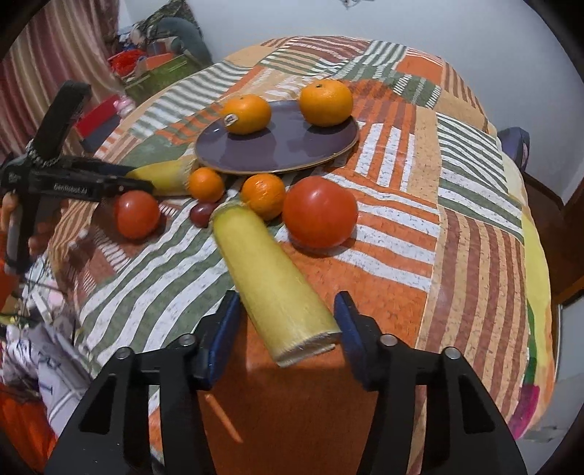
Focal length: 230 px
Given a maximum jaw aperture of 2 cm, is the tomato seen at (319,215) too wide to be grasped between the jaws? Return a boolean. true
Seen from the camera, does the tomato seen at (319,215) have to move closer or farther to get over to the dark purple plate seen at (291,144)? farther
